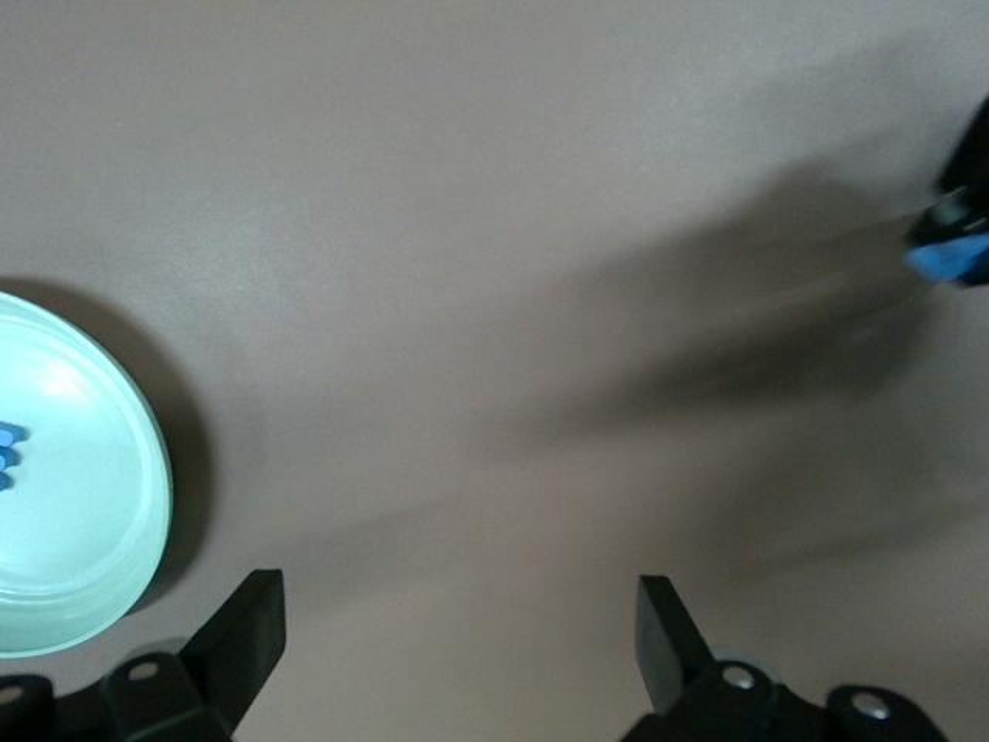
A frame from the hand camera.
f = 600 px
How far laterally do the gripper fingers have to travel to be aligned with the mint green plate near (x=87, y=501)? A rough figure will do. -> Left by 0.21 m
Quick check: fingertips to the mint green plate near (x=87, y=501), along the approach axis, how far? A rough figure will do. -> 0.16 m
